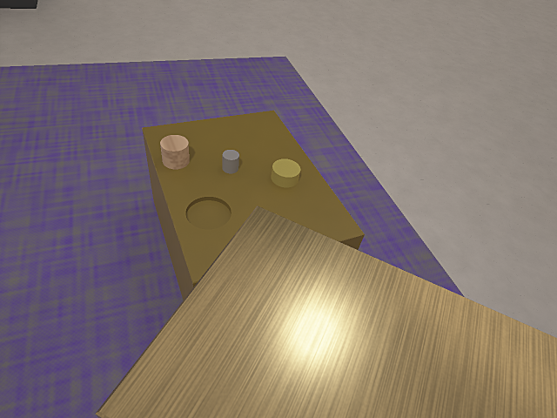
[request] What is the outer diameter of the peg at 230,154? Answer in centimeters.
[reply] Around 1.1 cm
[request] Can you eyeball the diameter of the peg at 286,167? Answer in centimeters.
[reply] Around 1.8 cm
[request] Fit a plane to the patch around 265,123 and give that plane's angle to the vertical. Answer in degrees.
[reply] Around 90°
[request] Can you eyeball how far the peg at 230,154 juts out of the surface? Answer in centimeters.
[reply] Around 1.1 cm
